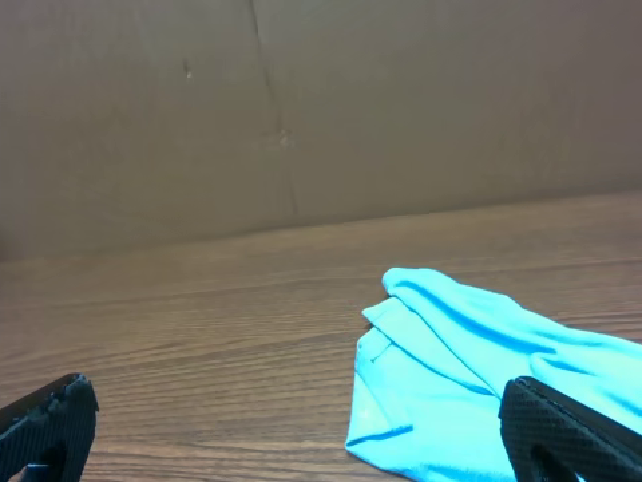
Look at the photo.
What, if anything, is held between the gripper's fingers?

Nothing is held between them.

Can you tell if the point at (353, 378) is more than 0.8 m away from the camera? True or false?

False

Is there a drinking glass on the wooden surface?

No, there is not.

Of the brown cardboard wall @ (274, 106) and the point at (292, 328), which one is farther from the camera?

The brown cardboard wall @ (274, 106)

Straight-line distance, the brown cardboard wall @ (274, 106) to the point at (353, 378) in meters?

0.371 m

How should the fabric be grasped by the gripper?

Pinch a raised fold gently.

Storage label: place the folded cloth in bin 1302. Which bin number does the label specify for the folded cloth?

Bin 1302.

